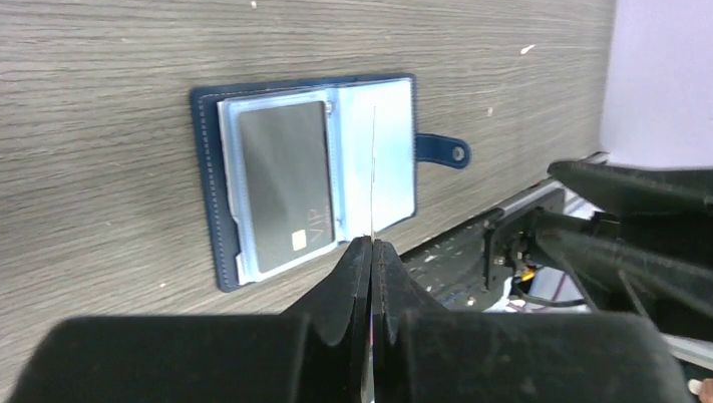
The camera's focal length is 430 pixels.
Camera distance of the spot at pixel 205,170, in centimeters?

Around 21 cm.

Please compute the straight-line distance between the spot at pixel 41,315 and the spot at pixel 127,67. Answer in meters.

Around 0.10 m.

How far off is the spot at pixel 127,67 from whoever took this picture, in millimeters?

Around 178 mm.

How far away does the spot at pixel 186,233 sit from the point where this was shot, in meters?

Around 0.21 m.

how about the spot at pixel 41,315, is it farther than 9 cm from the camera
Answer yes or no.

Yes.

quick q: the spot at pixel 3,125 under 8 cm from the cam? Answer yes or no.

No.

